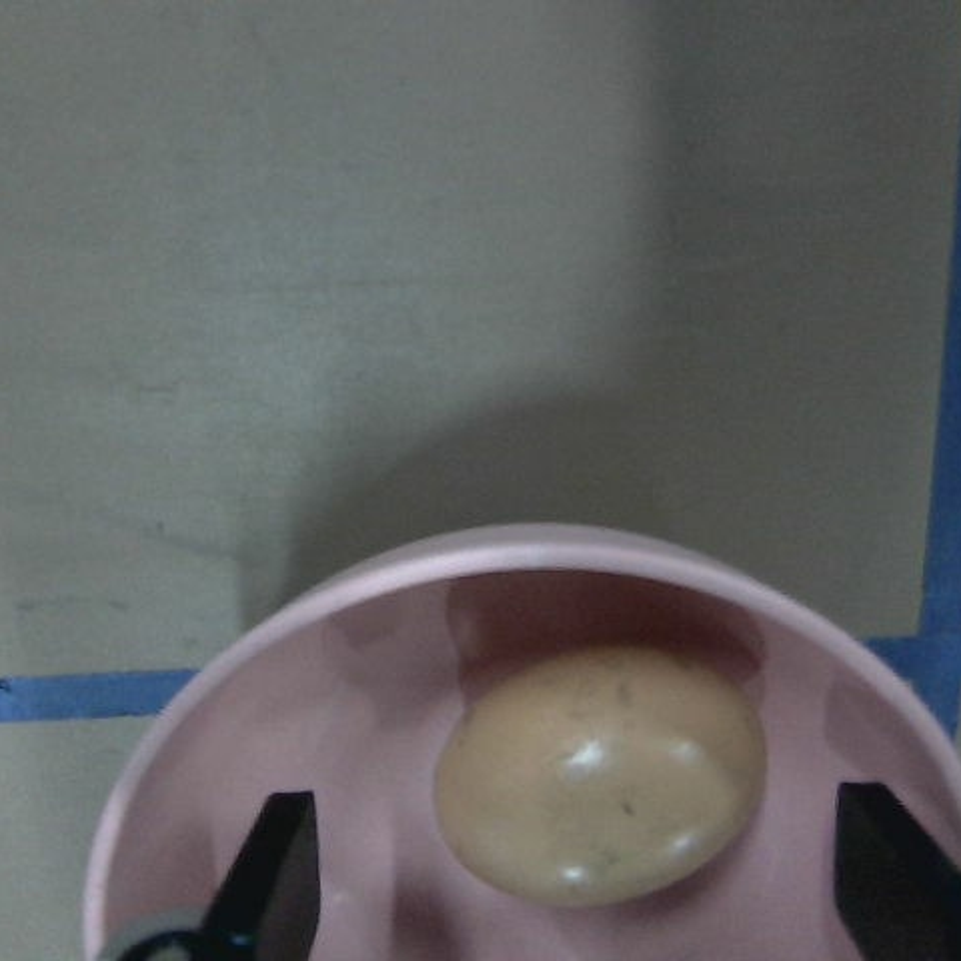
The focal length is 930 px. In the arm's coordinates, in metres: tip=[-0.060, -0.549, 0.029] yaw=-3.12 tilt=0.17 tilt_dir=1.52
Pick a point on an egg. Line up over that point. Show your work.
Egg: at (599, 771)
Going straight down, the gripper lands at: (569, 816)
Gap right in the image ~ 0.005 m
Gap up in the image ~ 0.009 m
Image right, in the arm's axes = (cos(yaw), sin(yaw)) = (cos(-3.12), sin(-3.12)) = (-1.000, -0.022)
Image up, in the arm's axes = (-sin(yaw), cos(yaw)) = (0.022, -1.000)
Move = gap right * image right + gap up * image up = 0.005 * (-1.000, -0.022) + 0.009 * (0.022, -1.000) = (-0.005, -0.009) m
New position = tip + move = (-0.060, -0.549) + (-0.005, -0.009) = (-0.065, -0.558) m
Distance to move = sqrt((-0.005)**2 + (-0.009)**2) = 0.010 m
Lined up before the move (within 0.02 m)? 0.010 < 0.02, so yes
